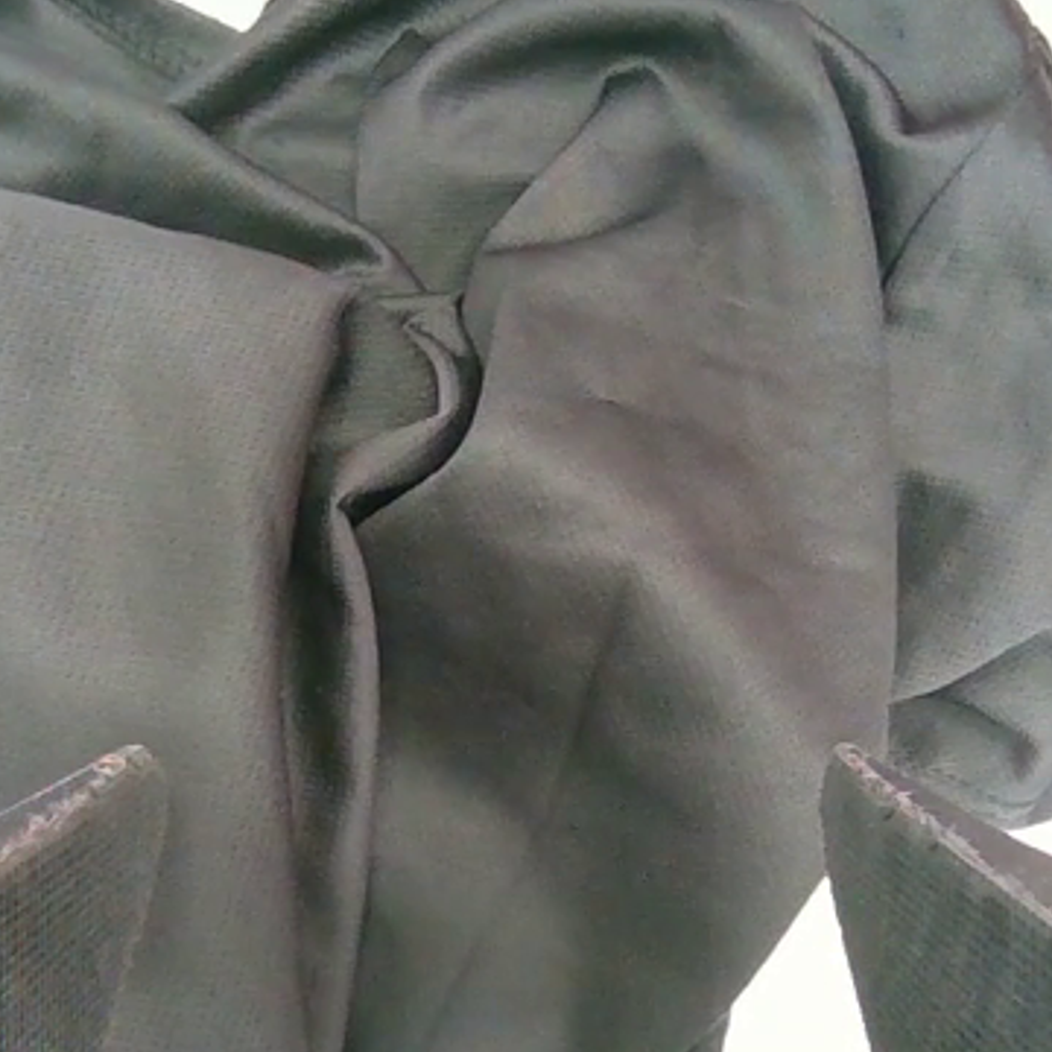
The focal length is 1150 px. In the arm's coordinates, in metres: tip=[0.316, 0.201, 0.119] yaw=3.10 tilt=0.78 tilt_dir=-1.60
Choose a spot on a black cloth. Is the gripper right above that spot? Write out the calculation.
Black cloth: at (539, 387)
Spot straight below the gripper: (498, 703)
Error right in the image ≈ 0.008 m
Error up in the image ≈ 0.055 m
Image right, in the arm's axes = (cos(yaw), sin(yaw)) = (cos(3.10), sin(3.10)) = (-0.999, 0.042)
Image up, in the arm's axes = (-sin(yaw), cos(yaw)) = (-0.042, -0.999)
Move = error right * image right + error up * image up = 0.008 * (-0.999, 0.042) + 0.055 * (-0.042, -0.999) = (-0.010, -0.055) m
New position = tip + move = (0.316, 0.201) + (-0.010, -0.055) = (0.306, 0.146) m
Length of the move = sqrt((-0.010)^2 + (-0.055)^2) = 0.056 m
Lined up (within 0.02 m)? 0.056 >= 0.02, so no
